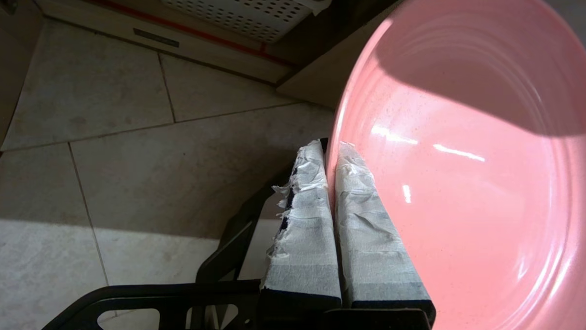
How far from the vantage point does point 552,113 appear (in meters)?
0.173

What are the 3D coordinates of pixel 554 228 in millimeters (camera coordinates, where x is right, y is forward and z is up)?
(150, 175, -37)

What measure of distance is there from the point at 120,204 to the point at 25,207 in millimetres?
139

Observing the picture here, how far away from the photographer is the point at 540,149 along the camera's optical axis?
17.7 cm

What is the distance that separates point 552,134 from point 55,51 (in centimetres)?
69.9

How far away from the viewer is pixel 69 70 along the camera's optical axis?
0.566 meters

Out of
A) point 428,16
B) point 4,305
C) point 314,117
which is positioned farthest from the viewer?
point 314,117

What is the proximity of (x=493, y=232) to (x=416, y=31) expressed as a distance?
0.373 ft

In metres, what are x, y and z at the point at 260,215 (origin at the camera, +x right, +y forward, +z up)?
(-0.045, 0.454, -0.072)

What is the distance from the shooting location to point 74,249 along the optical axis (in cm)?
55.6

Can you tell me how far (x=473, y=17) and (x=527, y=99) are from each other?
0.060 m

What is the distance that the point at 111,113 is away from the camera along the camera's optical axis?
589 mm

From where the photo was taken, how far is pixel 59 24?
0.561 meters

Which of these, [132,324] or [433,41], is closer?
[433,41]

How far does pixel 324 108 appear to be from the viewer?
2.436ft

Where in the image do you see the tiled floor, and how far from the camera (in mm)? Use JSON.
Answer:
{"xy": [110, 164], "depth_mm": 585}

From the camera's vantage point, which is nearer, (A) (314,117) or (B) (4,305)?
(B) (4,305)

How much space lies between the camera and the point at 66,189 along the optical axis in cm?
55.8
